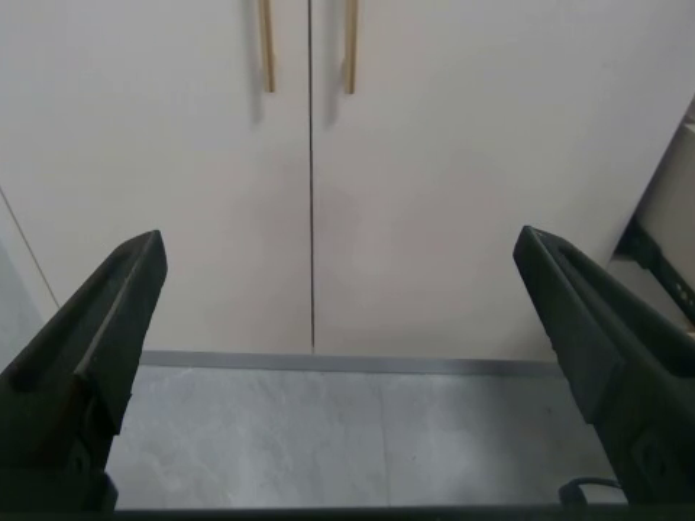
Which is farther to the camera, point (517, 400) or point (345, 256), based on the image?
point (517, 400)

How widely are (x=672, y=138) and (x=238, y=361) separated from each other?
739 millimetres

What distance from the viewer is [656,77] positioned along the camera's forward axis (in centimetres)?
51.8

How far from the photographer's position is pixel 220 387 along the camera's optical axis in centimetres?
85.4

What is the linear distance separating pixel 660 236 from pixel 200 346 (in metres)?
0.667

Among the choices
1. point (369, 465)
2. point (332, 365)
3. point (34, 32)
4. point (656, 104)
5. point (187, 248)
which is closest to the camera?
point (34, 32)

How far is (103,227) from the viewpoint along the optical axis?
60.5 centimetres

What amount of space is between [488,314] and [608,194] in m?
0.238

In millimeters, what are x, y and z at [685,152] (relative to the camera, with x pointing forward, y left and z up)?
(559, -380, 122)

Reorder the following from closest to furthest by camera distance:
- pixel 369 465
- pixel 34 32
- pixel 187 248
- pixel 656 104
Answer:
pixel 34 32 < pixel 656 104 < pixel 187 248 < pixel 369 465

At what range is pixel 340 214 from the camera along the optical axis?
614 millimetres

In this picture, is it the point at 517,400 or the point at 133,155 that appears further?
the point at 517,400

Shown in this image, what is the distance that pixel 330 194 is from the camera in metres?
0.593

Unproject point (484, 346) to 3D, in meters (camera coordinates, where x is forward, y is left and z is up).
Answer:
(0.787, -0.220, -0.142)

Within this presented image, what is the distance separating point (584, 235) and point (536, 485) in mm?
394

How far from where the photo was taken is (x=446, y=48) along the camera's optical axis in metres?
0.490

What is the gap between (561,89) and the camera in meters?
0.523

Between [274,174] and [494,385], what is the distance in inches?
22.92

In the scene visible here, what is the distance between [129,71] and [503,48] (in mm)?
390

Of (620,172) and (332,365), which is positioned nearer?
(620,172)

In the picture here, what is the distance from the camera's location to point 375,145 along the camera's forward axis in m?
0.553

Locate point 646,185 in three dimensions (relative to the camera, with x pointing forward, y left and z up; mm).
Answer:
(601, -363, 91)

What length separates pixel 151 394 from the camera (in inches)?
32.81
